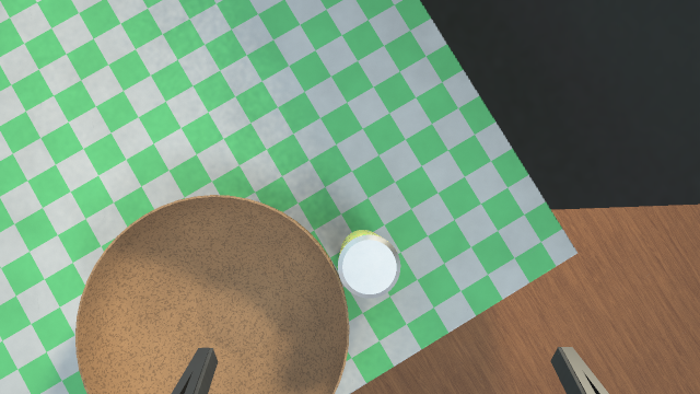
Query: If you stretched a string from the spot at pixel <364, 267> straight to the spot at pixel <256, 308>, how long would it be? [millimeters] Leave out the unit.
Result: 190
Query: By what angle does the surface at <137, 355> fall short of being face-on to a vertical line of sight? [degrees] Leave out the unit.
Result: 44
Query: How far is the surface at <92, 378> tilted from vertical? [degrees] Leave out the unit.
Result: 3
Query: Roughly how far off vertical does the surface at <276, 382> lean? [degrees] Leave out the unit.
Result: 58
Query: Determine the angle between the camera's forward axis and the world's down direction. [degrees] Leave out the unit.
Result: 3
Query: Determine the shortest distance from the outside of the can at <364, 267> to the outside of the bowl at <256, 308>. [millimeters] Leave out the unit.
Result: 4
